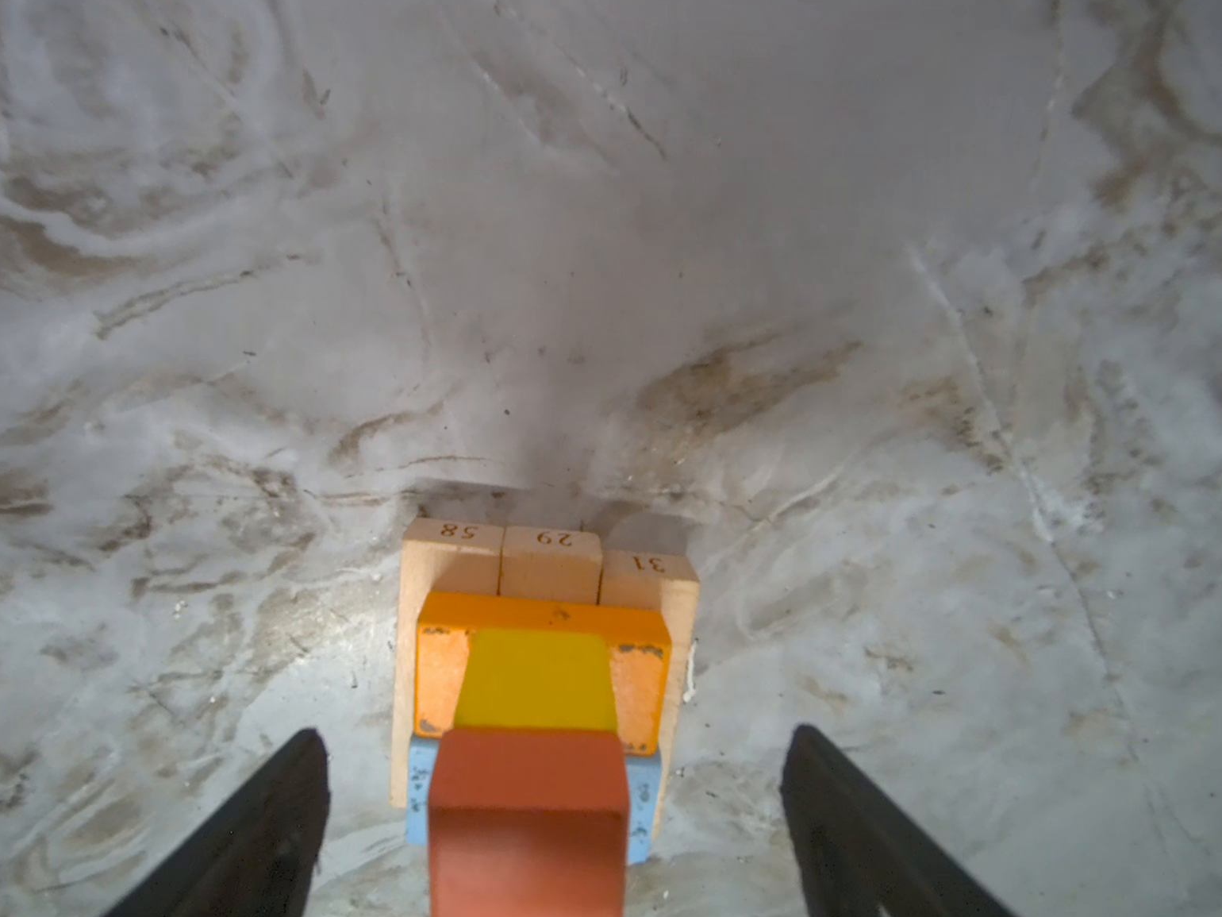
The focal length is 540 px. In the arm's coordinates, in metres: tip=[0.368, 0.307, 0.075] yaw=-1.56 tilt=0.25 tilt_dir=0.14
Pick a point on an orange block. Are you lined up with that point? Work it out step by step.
Orange block: pixel (529, 791)
Going straight down, the gripper lands at: (551, 760)
Offset right in the picture ~ -0.003 m
Offset up in the picture ~ 0.008 m (as if seen from straight overhead; perspective puts the point's pixel below the landing spot)
Picture right, in the arm's axes = (cos(yaw), sin(yaw)) = (cos(-1.56), sin(-1.56)) = (0.011, -1.000)
Picture up, in the arm's axes = (-sin(yaw), cos(yaw)) = (1.000, 0.011)
Move = offset right * picture right + offset up * picture up = -0.003 * (0.011, -1.000) + 0.008 * (1.000, 0.011) = (0.008, 0.003) m
New position = tip + move = (0.368, 0.307) + (0.008, 0.003) = (0.376, 0.310) m
Distance to move = sqrt(0.008**2 + 0.003**2) = 0.009 m
Lined up (within 0.02 m)? 0.009 < 0.02, so yes
